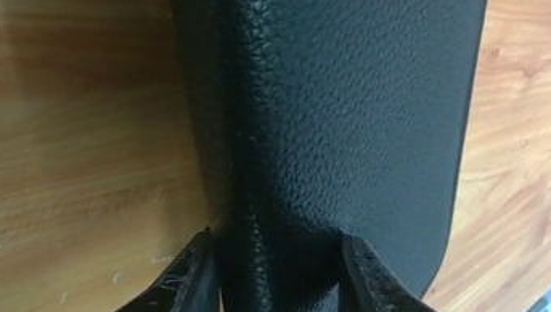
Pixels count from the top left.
I'd like to know how much farther the point at x=495, y=245 is than the case at x=331, y=18 from where the camera is. No need to be exact. Reply in plain English.

The point at x=495, y=245 sits 13 inches further back.

Please report how much more distance separates the camera from the point at x=440, y=235 than from the point at x=110, y=129. No need to be exact. Reply in plain English.

3 inches farther.

10 inches — is the point at x=180, y=98 closer than that to the camera? Reply YES or NO.

YES

Guess how far the point at x=352, y=45 is from the lens. No need to be exact. Reply in plain English.

5 inches.

Is the point at x=130, y=248 less than 10 inches away from where the picture was taken? Reply YES or NO.

YES

